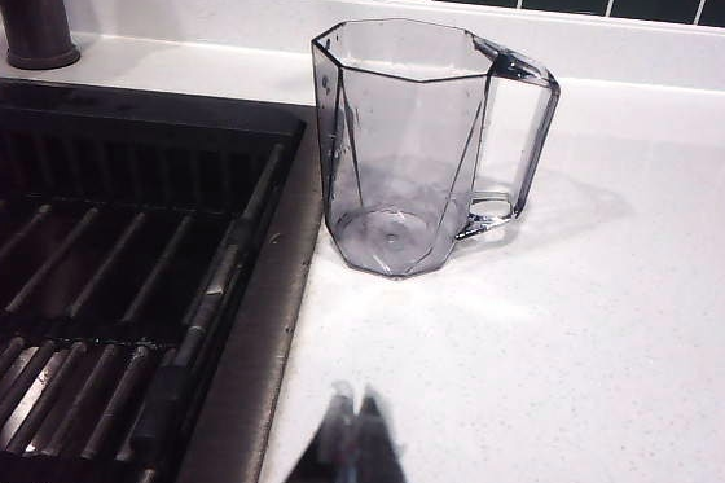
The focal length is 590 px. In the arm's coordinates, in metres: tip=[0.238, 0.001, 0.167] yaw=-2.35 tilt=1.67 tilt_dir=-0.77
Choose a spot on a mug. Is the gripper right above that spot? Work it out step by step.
Mug: at (412, 149)
Where the gripper would land: below the picture
Offset right in the picture ≈ 0.008 m
Offset up in the picture ≈ 0.146 m
Picture right, in the arm's axes = (cos(yaw), sin(yaw)) = (cos(-2.35), sin(-2.35)) = (-0.703, -0.711)
Picture up, in the arm's axes = (-sin(yaw), cos(yaw)) = (0.711, -0.703)
Move = offset right * picture right + offset up * picture up = 0.008 * (-0.703, -0.711) + 0.146 * (0.711, -0.703) = (0.098, -0.108) m
Target = tip + move = (0.238, 0.001) + (0.098, -0.108) = (0.336, -0.107) m
Length of the move = sqrt(0.098^2 + (-0.108)^2) = 0.146 m
Lined up (within 0.02 m)? 0.146 >= 0.02, so no
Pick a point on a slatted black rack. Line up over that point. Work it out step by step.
Slatted black rack: at (106, 273)
Where the gripper would land: below the picture
Offset right in the picture ≈ -0.168 m
Offset up in the picture ≈ 0.224 m
Picture right, in the arm's axes = (cos(yaw), sin(yaw)) = (cos(-2.35), sin(-2.35)) = (-0.703, -0.711)
Picture up, in the arm's axes = (-sin(yaw), cos(yaw)) = (0.711, -0.703)
Move = offset right * picture right + offset up * picture up = -0.168 * (-0.703, -0.711) + 0.224 * (0.711, -0.703) = (0.277, -0.038) m
Target = tip + move = (0.238, 0.001) + (0.277, -0.038) = (0.515, -0.037) m
Length of the move = sqrt(0.277^2 + (-0.038)^2) = 0.280 m
Lined up already (within 0.02 m)? 0.280 >= 0.02, so no
